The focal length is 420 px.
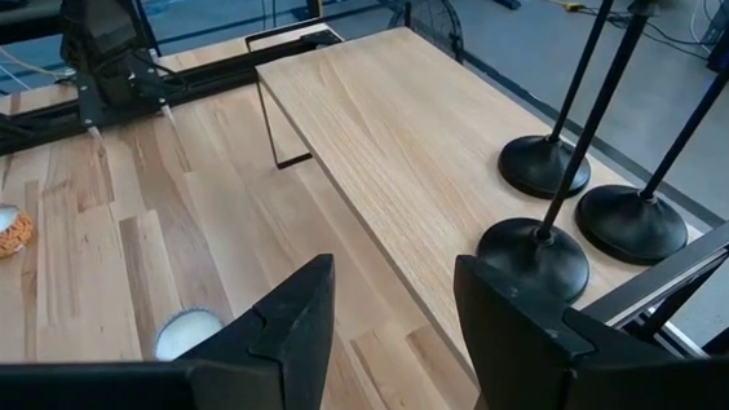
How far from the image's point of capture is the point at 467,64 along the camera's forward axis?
96.76 inches

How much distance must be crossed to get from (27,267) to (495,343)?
0.562 meters

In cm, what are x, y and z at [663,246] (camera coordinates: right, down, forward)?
(19.5, 2.7, 27.1)

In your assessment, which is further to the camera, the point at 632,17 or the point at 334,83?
the point at 334,83

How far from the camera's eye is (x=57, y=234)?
19.71 inches

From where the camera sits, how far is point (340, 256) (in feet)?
1.546

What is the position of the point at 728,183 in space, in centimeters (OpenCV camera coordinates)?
(150.3, -9.1, 172.0)

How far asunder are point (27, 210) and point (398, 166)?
494mm

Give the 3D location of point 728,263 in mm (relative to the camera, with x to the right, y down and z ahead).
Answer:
(1262, 201, 1448)

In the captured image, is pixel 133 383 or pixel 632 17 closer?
pixel 133 383

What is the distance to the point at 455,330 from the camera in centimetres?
24.9

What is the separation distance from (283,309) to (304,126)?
33.4cm

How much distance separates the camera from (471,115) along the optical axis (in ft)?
1.297

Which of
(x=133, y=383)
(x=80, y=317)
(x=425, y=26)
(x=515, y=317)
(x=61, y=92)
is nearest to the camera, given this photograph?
(x=133, y=383)

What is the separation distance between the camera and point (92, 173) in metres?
0.575

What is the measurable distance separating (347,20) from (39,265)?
2808 mm

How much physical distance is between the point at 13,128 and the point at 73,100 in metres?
0.101

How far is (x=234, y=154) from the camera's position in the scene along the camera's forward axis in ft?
1.960

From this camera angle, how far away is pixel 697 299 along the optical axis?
4.428 feet

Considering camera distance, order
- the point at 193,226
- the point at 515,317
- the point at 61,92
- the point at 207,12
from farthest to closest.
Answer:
the point at 207,12 > the point at 61,92 > the point at 193,226 > the point at 515,317

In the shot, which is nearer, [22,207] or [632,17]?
[632,17]

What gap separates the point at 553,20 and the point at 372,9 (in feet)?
4.107

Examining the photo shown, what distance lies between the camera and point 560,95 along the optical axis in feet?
7.233
